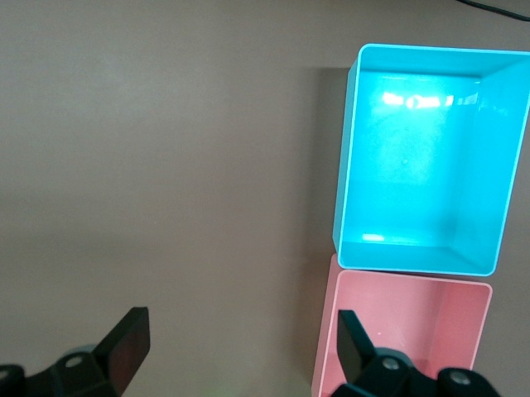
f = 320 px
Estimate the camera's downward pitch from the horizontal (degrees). 79
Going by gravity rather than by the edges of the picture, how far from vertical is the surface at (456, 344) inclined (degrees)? 4
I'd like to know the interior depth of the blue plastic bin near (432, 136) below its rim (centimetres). 9.7
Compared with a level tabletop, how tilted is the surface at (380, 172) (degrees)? 0
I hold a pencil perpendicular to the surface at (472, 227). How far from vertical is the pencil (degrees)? 88
